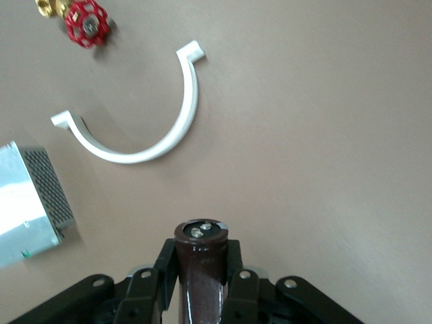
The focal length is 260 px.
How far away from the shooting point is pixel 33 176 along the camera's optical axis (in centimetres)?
31.1

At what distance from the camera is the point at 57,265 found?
0.352 metres

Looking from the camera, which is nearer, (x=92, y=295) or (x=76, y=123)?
(x=92, y=295)

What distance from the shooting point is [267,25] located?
289mm

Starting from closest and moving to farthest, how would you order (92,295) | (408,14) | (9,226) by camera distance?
(92,295) → (408,14) → (9,226)

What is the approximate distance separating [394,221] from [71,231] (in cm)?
39.5

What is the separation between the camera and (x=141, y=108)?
1.043ft

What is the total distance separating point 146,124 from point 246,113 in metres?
0.121

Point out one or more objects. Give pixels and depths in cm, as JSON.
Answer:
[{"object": "capacitor", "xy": [200, 271], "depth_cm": 14.0}]

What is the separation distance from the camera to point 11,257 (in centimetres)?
31.7

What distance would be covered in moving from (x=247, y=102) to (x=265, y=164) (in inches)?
2.92

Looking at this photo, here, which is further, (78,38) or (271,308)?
(78,38)

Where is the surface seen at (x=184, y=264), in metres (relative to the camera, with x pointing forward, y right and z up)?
(0.142, -0.019, -0.054)

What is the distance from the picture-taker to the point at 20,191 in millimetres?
309

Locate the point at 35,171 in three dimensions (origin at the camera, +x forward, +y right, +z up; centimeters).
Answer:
(31.6, -22.2, -0.8)

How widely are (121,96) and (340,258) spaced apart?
12.67 inches

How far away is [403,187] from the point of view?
11.04 inches

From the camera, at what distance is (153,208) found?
12.79 inches
